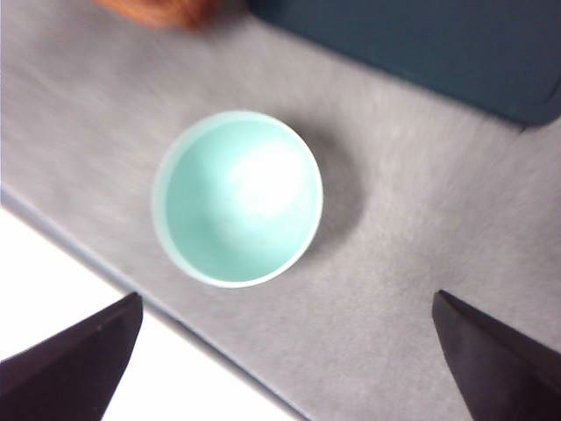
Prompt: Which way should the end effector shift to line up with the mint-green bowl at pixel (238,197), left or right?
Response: Left

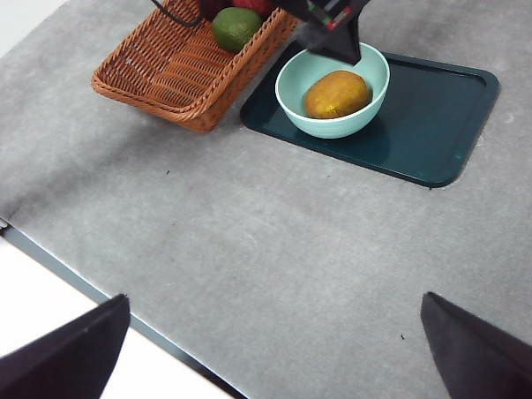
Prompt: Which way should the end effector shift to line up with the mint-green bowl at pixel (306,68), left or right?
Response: Right

